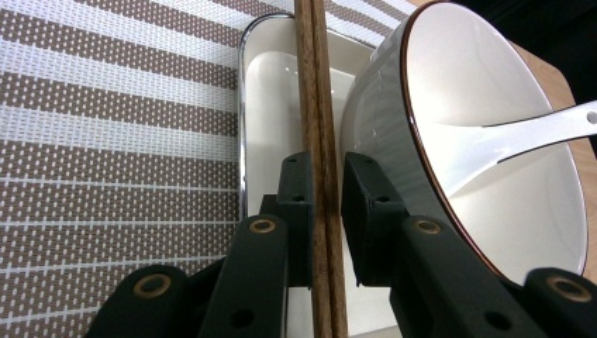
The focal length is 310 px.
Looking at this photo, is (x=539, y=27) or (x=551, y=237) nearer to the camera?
(x=551, y=237)

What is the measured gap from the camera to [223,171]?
0.401 feet

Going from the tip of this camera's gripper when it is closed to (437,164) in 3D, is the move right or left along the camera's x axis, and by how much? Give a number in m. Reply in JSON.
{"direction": "right", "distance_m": 0.055}

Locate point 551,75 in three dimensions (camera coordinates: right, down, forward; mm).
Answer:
(318, -118, 381)

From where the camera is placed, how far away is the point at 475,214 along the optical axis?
0.530ft

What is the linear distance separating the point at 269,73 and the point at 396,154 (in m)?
0.081

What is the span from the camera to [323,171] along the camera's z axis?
0.101m

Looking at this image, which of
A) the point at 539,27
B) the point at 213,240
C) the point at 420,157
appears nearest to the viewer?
the point at 420,157

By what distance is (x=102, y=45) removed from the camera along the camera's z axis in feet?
0.364

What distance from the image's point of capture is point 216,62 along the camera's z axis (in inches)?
5.27

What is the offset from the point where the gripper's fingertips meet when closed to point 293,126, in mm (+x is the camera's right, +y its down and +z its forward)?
(-12, -28, 31)

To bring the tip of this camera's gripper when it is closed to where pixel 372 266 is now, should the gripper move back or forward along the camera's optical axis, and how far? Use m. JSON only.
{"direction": "back", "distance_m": 0.036}

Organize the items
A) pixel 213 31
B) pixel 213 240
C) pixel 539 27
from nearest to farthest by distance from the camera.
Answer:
pixel 213 240 < pixel 213 31 < pixel 539 27

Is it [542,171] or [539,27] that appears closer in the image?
[542,171]

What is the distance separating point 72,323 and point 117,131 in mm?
60

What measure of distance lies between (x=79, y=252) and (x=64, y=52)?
2.68 inches

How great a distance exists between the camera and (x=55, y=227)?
91 mm

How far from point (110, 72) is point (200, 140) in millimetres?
39

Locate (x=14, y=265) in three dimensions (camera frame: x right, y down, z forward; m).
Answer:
(-0.078, 0.027, 0.084)

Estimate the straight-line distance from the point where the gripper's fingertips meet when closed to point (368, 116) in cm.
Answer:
3.1

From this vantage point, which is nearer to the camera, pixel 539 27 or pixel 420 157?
pixel 420 157

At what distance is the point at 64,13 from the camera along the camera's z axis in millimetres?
107

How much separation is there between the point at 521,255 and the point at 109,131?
0.561 ft

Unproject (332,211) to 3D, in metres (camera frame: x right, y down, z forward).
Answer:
(0.011, 0.014, 0.097)

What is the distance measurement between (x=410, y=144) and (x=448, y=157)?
70mm

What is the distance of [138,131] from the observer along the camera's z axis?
4.32 inches

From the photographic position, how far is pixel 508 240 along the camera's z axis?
0.142m
